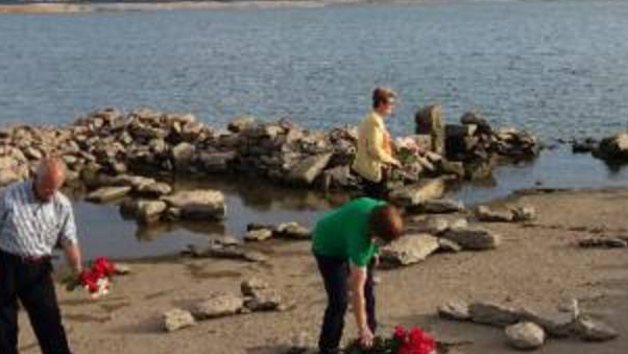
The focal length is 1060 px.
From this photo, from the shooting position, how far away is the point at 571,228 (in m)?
15.6

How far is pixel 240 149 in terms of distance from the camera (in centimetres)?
2406

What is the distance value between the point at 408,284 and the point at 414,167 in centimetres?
1031

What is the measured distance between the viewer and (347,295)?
30.0 feet

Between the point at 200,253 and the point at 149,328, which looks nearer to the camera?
the point at 149,328

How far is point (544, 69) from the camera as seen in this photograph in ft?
178

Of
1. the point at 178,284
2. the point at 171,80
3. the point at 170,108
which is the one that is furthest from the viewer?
the point at 171,80

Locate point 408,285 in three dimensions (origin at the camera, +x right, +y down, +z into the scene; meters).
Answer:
(1.09, 1.26, 12.54)

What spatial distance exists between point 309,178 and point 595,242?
8.41 metres

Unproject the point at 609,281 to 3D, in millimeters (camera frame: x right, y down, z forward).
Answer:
(3335, 1181, 12455)

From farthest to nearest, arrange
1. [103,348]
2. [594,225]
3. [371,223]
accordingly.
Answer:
[594,225]
[103,348]
[371,223]

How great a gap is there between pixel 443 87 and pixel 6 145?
26113mm

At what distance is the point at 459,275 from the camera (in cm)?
1293

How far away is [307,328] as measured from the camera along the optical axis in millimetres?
10887

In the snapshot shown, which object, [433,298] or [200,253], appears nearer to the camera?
[433,298]

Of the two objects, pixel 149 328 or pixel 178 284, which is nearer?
pixel 149 328

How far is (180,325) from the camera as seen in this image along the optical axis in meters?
11.0

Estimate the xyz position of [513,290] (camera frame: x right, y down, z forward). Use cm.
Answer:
(223, 128, 1225)

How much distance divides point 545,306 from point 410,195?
6971 mm

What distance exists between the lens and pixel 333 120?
3614cm

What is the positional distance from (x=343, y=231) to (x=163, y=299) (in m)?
4.32

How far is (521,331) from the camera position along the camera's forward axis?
1013 centimetres

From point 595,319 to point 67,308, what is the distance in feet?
18.7
